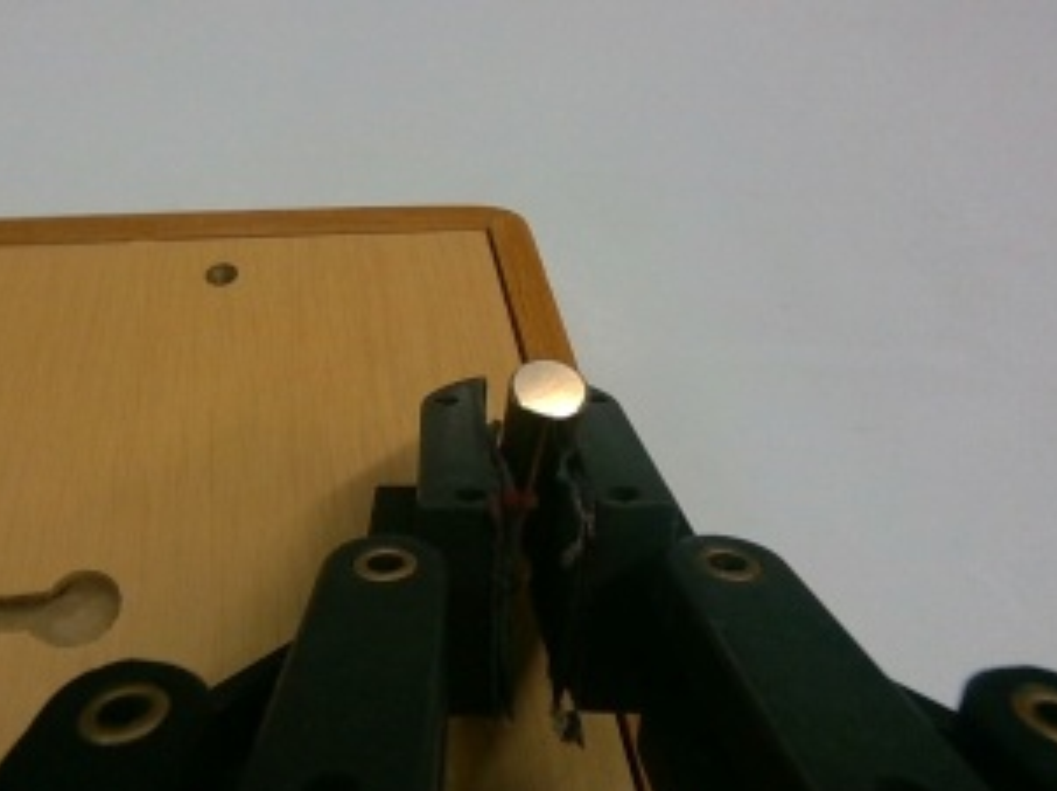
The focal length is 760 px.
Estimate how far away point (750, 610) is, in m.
0.061
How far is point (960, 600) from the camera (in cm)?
13.1
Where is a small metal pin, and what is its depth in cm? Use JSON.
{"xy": [547, 390], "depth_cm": 7.9}
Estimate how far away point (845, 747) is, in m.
0.048
